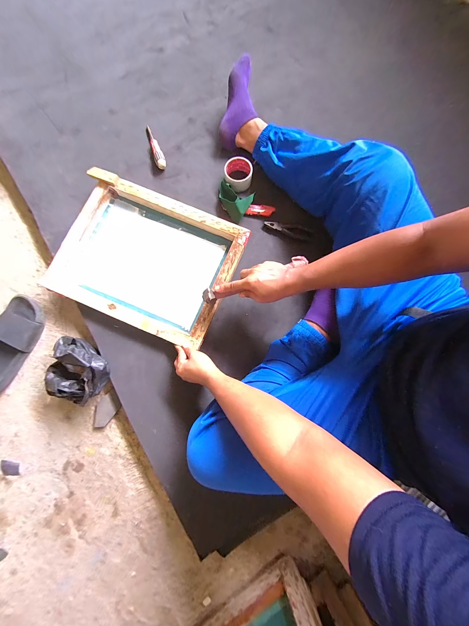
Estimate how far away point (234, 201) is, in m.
0.625
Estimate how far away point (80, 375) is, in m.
0.526
